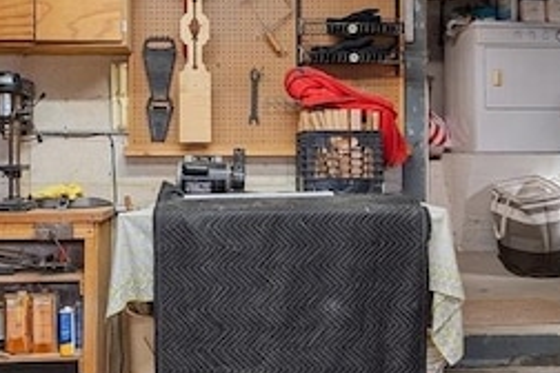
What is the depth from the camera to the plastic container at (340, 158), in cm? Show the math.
Opposite edges: (295, 162), (383, 162)
Real span across the line of sight ≈ 40.5 cm
Span in the image = 383 − 295 = 88 px
Focal length ≈ 780 px
Distance = focal length × real span / span in the image = 780 × 40.5 / 88 = 359.0 cm
